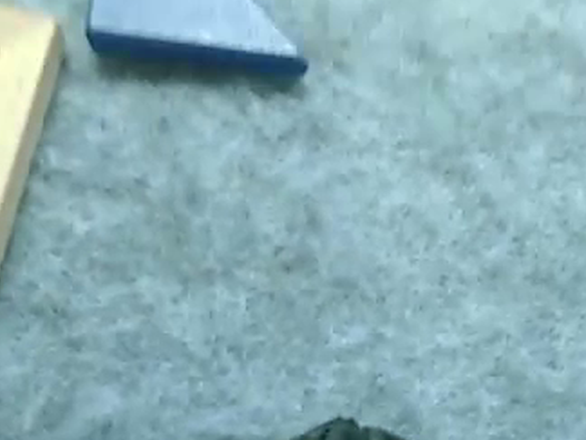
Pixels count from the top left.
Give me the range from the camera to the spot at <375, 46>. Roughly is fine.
20 cm
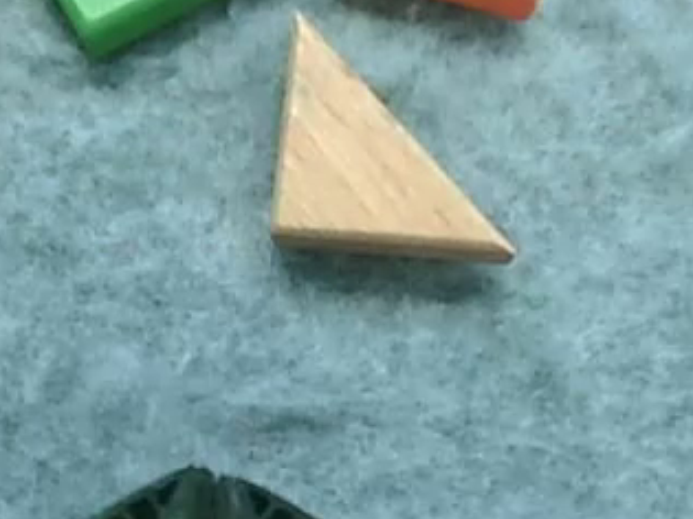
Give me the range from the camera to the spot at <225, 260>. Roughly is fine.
15 cm
